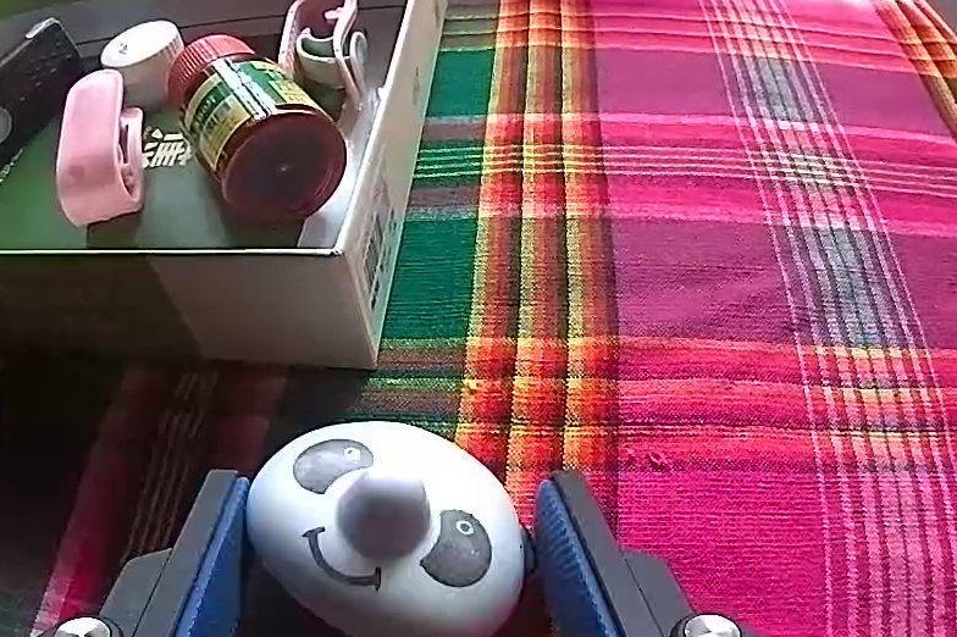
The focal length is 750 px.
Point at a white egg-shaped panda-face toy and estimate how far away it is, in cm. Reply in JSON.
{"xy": [375, 521], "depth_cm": 10.2}
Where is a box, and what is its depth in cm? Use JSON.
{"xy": [9, 273], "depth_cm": 14.6}
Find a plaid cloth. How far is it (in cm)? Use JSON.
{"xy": [774, 241], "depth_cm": 15.8}
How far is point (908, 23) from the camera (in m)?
0.208
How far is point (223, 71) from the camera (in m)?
0.176
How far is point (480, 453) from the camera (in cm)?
13.8
